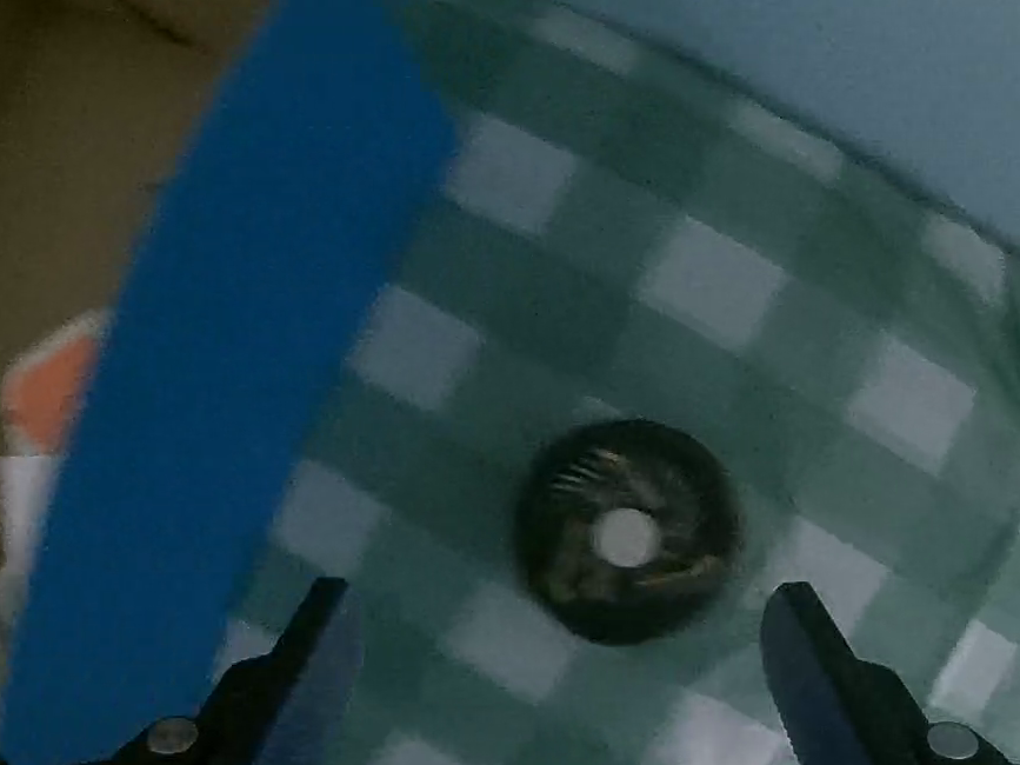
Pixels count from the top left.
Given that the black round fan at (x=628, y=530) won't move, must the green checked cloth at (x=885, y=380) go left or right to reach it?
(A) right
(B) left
(B) left
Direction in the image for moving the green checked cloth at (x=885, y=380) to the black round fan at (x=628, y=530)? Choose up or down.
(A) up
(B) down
(B) down
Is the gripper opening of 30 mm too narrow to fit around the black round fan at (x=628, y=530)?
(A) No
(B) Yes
(B) Yes
